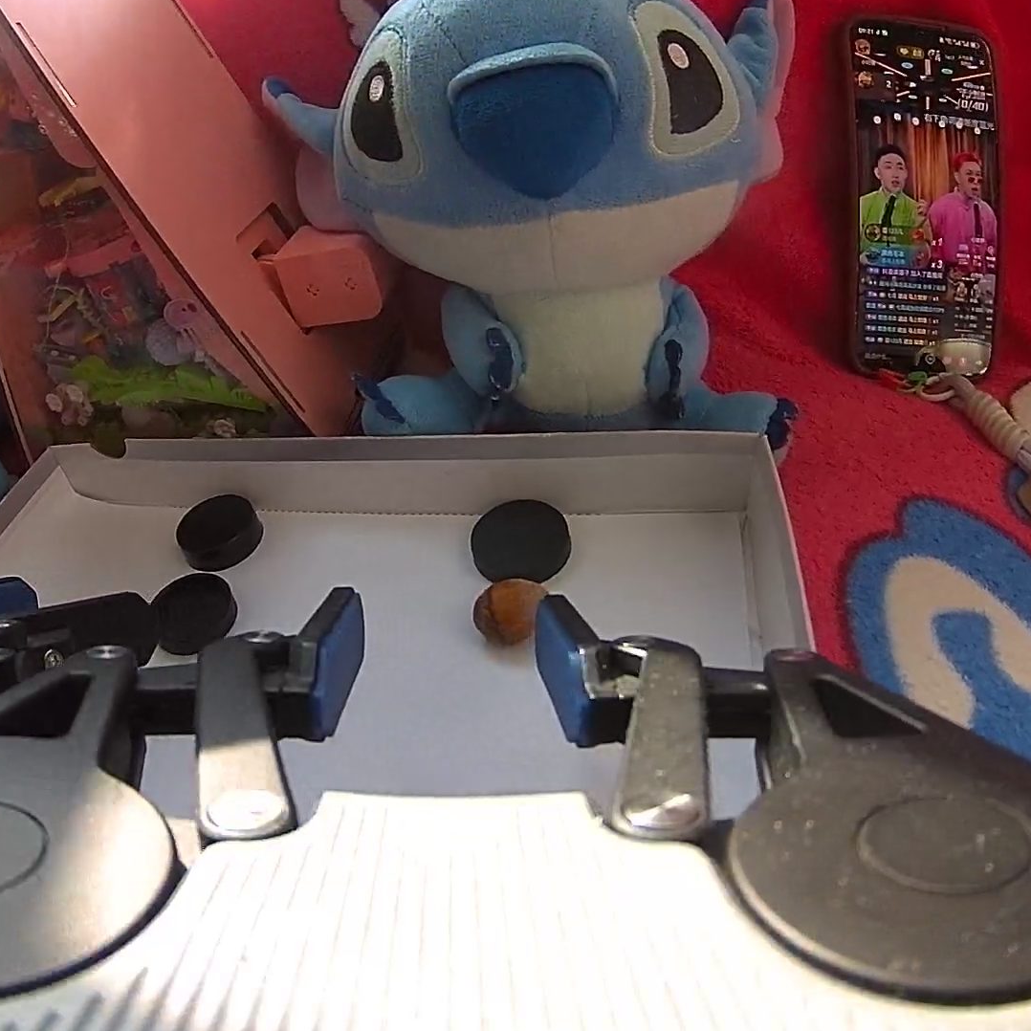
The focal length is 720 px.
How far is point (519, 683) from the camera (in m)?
0.20
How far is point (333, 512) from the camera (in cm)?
26.9
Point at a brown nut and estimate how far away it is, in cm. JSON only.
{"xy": [504, 608], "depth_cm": 20.3}
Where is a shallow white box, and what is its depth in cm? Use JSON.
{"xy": [680, 521], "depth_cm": 23.0}
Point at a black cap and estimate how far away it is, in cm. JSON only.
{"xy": [217, 535], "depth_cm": 25.6}
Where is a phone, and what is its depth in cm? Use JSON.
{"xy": [924, 280], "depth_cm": 26.2}
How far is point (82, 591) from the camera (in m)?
0.25
